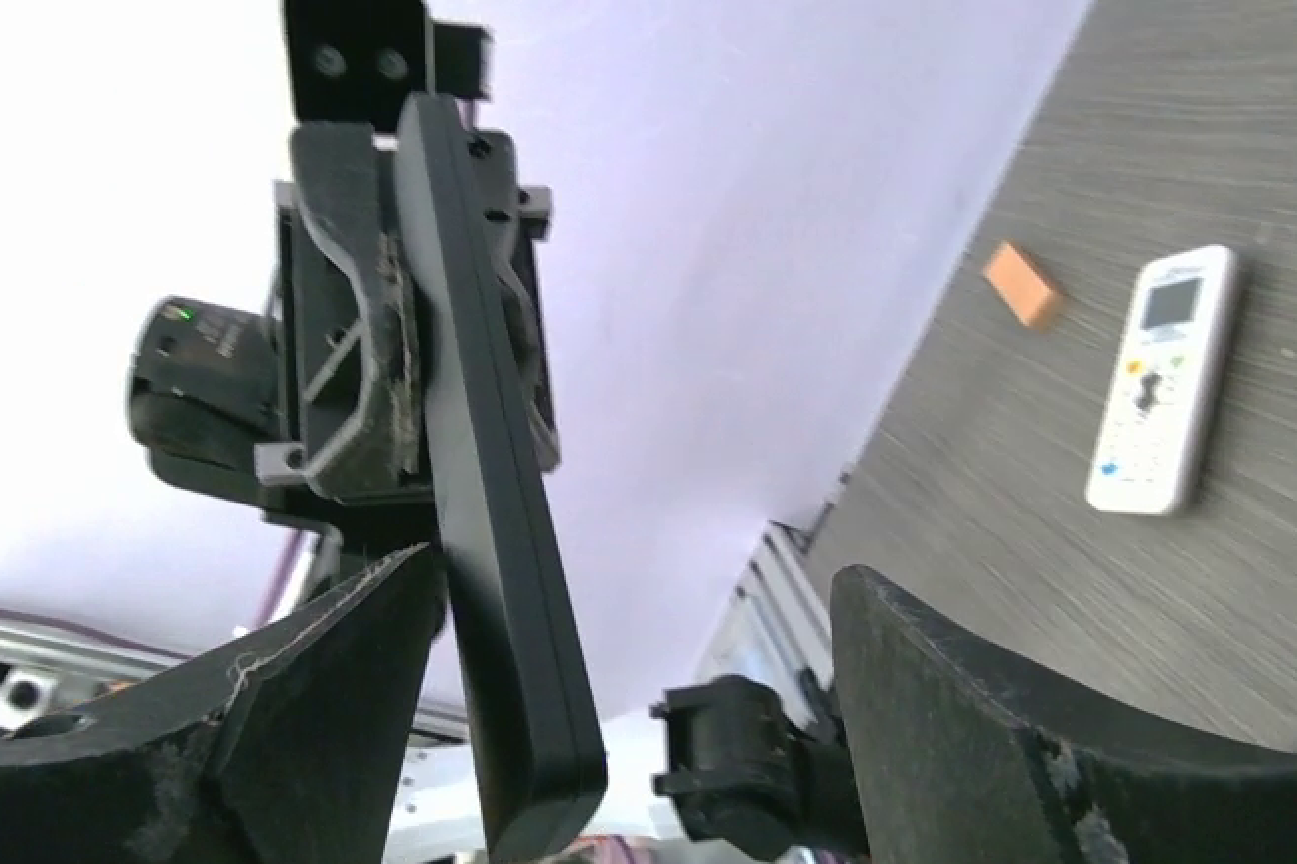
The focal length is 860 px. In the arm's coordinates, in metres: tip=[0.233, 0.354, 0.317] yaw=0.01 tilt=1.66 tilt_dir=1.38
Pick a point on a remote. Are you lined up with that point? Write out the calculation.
Remote: at (1147, 457)
Where the gripper would land, going straight down: (628, 576)
Offset right in the picture: about -0.020 m (measured in the arm's xy plane; from this camera angle, the point appears right of the landing spot)
Offset up in the picture: about 0.214 m
Picture right, in the arm's axes = (cos(yaw), sin(yaw)) = (cos(0.01), sin(0.01)) = (1.000, 0.010)
Picture up, in the arm's axes = (-sin(yaw), cos(yaw)) = (-0.010, 1.000)
Move = offset right * picture right + offset up * picture up = -0.020 * (1.000, 0.010) + 0.214 * (-0.010, 1.000) = (-0.022, 0.214) m
Goal = tip + move = (0.233, 0.354) + (-0.022, 0.214) = (0.211, 0.568) m
Distance to move = sqrt((-0.022)^2 + 0.214^2) = 0.215 m
Lined up (within 0.02 m)? 0.215 >= 0.02, so no
